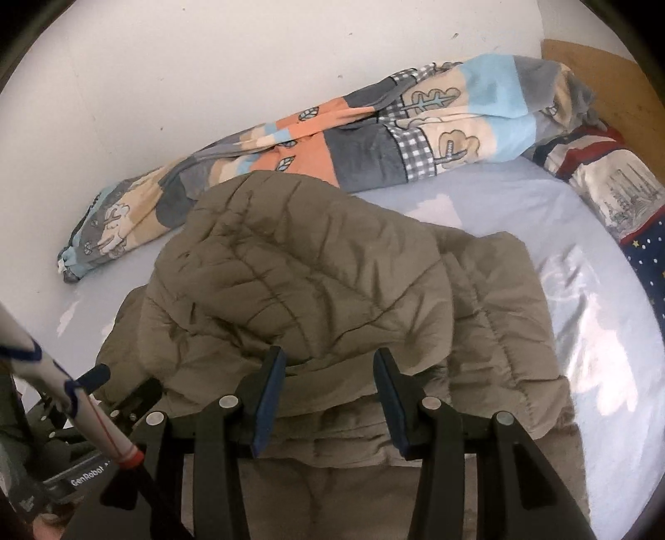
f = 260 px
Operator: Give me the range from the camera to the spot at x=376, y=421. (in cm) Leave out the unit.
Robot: 13.4
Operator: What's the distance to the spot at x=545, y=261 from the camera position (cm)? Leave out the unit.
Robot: 22.9
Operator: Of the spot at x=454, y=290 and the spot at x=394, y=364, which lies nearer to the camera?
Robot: spot at x=394, y=364
